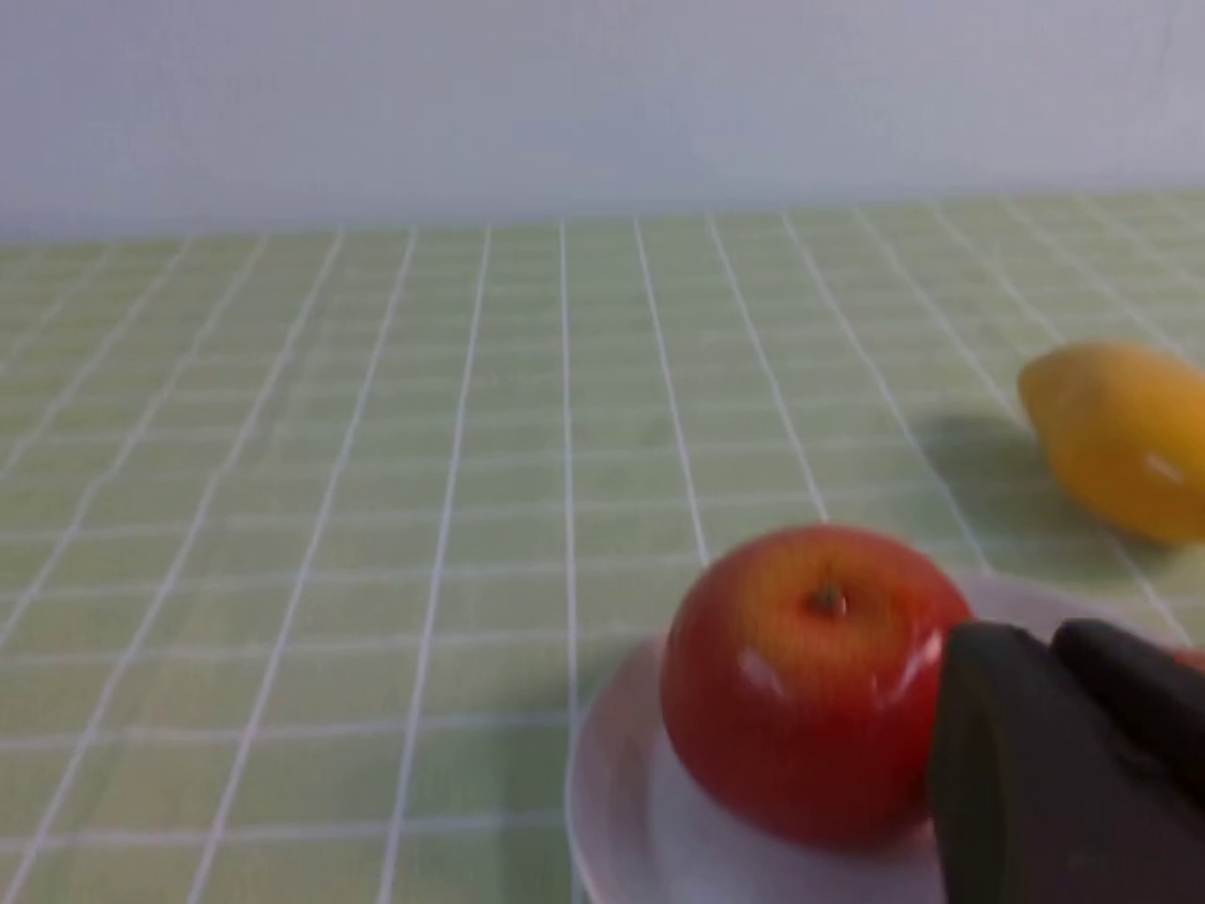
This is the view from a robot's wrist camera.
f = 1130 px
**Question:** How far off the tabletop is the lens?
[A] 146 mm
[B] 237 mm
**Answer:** B

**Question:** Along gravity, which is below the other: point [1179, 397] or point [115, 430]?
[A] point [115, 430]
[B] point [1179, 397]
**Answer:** A

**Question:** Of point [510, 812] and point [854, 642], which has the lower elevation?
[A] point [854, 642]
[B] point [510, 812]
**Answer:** B

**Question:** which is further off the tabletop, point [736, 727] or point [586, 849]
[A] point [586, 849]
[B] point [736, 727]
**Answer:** B

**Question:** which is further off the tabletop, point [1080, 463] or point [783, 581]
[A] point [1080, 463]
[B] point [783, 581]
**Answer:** B

